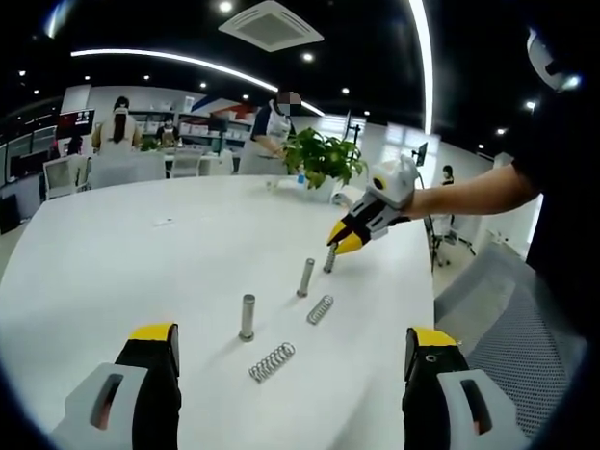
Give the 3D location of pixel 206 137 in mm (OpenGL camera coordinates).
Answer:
(-2348, 2245, -4448)

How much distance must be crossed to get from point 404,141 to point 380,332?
5257mm

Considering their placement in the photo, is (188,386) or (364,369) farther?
(364,369)

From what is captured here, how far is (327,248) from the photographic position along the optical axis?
18.06 inches

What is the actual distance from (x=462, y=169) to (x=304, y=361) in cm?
538.0

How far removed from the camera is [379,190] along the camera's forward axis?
31.6cm

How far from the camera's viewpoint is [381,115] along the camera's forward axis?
4.288 m

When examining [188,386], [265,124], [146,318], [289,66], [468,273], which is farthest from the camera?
[289,66]

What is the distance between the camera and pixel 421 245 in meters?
0.627

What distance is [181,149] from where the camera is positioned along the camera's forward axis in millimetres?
2402

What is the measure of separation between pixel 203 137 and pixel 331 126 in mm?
3358

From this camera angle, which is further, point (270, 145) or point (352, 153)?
point (270, 145)

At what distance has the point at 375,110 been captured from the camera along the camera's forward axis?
419.6 centimetres

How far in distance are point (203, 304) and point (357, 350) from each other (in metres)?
0.195

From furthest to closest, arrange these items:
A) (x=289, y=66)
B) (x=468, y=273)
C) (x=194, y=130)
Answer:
(x=194, y=130) → (x=289, y=66) → (x=468, y=273)

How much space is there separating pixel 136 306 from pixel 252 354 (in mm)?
158

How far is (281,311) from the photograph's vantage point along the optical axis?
24.2 centimetres

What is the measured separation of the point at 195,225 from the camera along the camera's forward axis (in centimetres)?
43.8

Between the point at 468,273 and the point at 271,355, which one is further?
the point at 468,273

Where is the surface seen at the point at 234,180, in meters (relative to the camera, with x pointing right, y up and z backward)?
(-0.370, 0.254, -1.100)

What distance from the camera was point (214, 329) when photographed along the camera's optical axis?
0.624 feet

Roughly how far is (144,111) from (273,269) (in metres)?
5.211

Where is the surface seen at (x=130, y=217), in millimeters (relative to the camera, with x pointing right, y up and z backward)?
(-444, 26, -399)
